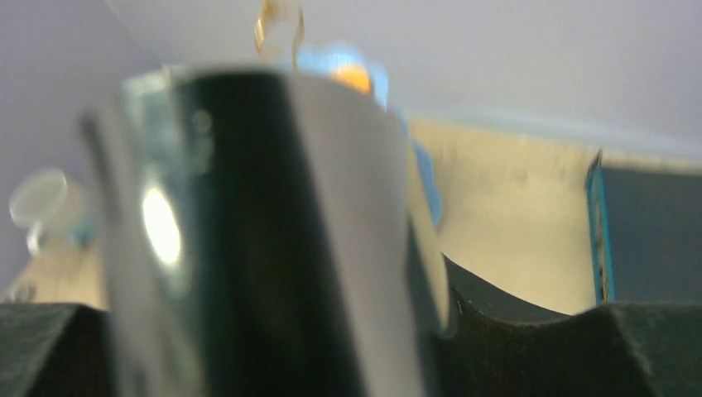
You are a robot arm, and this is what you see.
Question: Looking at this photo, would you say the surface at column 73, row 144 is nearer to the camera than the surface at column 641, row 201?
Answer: No.

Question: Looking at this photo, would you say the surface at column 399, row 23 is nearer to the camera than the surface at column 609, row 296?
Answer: No.

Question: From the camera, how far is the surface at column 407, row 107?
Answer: About 61.4 cm.

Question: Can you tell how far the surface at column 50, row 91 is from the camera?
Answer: About 60.0 cm.

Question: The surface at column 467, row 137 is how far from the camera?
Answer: About 55.6 cm.

